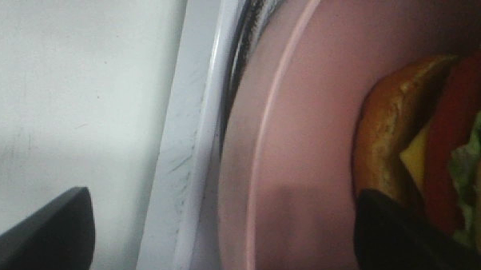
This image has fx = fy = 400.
Which direction must the round pink plate at (x=391, y=1) be moved, horizontally, to be centred in the photograph?
=> Left.
To land on the round pink plate at (x=391, y=1), should the burger at (x=418, y=147) move up or down on screen?
=> Up.
If the gripper were moved to the right, would it end up farther from the burger at (x=418, y=147)?
=> Nope.
